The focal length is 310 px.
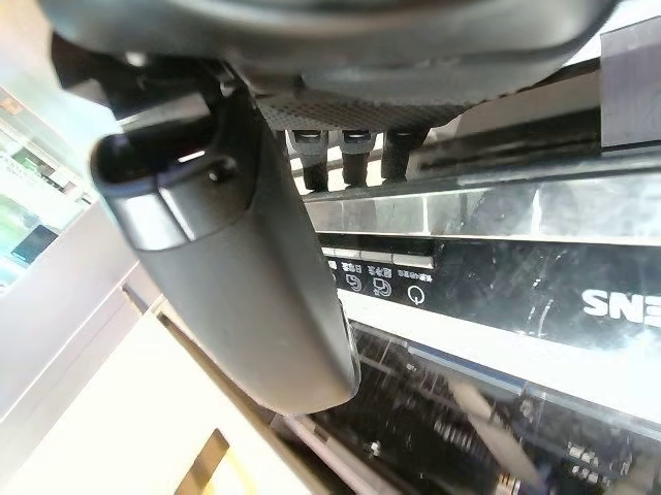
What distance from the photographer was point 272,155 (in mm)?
68

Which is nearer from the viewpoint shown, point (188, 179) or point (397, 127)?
point (188, 179)

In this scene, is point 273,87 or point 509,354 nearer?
point 273,87

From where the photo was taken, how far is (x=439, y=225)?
122 millimetres

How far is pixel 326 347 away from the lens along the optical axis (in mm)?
95

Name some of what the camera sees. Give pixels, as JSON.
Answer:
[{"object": "control strip", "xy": [496, 279]}]

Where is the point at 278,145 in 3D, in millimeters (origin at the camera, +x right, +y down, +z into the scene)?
(-12, -26, 73)

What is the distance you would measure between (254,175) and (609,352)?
134 millimetres

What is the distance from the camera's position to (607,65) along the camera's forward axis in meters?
0.09

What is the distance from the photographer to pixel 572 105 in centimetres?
10.4

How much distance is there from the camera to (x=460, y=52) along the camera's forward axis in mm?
54

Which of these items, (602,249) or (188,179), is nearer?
(188,179)

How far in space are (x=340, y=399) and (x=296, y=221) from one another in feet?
0.24

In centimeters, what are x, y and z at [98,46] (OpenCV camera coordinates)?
(-3.6, -3.3, 4.8)

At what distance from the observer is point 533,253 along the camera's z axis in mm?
112

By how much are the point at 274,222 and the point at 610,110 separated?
10.4cm

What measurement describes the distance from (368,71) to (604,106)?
0.08 m

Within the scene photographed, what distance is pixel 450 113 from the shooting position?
77 mm
